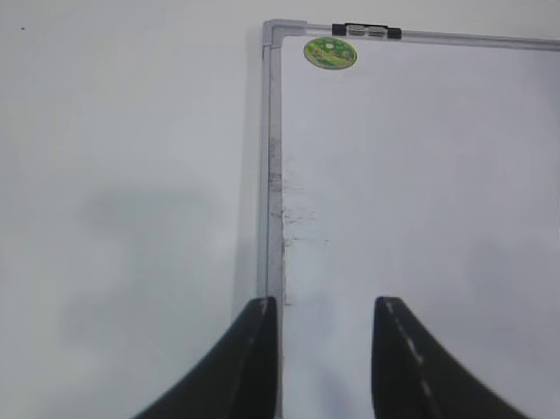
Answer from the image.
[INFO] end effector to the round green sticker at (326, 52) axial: 0.410 metres.
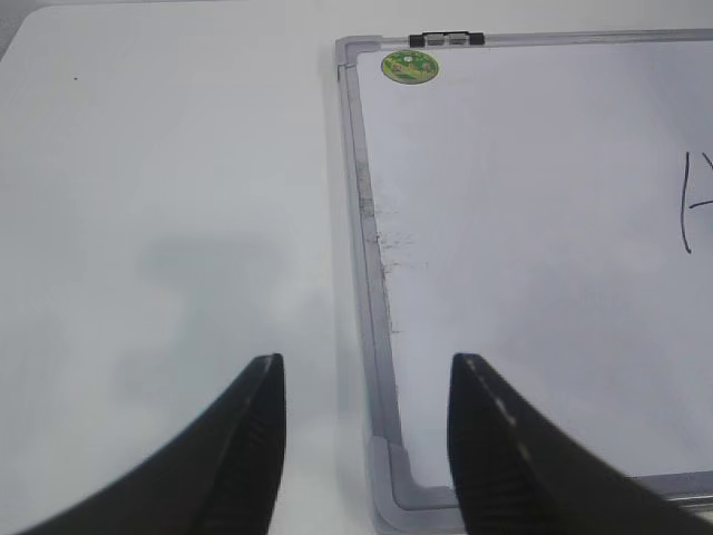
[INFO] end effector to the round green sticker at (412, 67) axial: 0.417 metres.
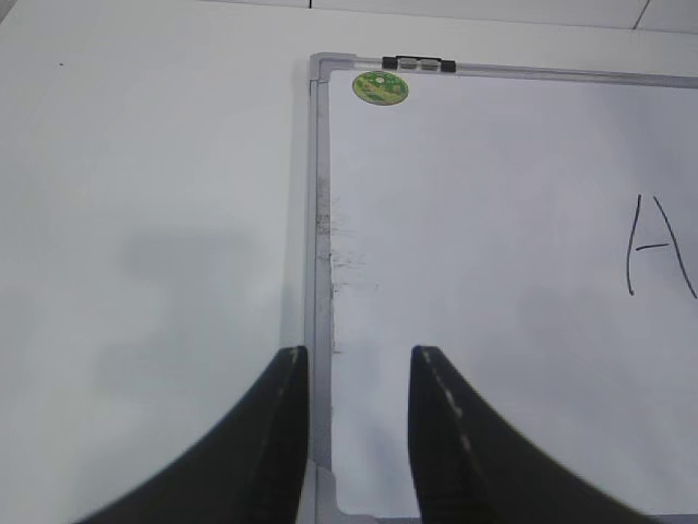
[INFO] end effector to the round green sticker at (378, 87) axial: 0.409 metres.
